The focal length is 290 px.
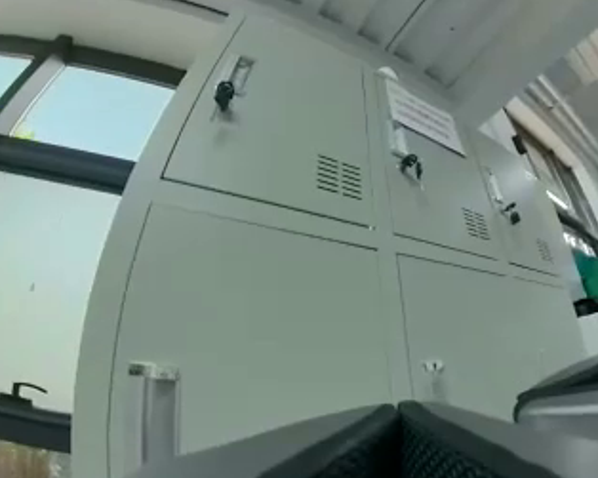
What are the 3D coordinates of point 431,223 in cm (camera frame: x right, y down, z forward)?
(20.4, -2.6, 41.6)

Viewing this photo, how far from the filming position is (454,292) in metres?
0.367

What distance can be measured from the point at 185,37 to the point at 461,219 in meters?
1.466

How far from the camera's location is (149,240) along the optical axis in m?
0.272

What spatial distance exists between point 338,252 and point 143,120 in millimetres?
1272

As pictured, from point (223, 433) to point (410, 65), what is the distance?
75.66 inches

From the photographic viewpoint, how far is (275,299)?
11.23 inches

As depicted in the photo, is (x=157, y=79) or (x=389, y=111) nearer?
(x=389, y=111)

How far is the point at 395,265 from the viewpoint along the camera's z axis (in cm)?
35.4

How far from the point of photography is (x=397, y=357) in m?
0.294

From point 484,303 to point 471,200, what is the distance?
22.2 cm

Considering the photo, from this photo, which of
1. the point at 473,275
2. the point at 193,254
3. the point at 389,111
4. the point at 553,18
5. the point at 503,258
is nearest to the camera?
the point at 193,254

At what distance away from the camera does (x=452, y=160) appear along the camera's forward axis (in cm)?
53.5

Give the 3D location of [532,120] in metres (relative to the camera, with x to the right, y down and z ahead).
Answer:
(3.752, -2.135, 3.587)

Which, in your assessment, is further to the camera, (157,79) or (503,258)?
(157,79)

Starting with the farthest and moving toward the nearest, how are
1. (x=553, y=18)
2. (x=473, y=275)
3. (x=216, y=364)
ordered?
(x=553, y=18) > (x=473, y=275) > (x=216, y=364)

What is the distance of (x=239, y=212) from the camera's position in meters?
0.315

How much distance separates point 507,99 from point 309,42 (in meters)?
1.489

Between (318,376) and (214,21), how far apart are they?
1.503 meters

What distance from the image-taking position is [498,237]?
1.561ft

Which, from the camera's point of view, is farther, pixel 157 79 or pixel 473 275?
pixel 157 79

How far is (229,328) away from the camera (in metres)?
0.259

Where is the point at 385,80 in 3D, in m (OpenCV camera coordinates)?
(0.172, -0.355, 0.577)
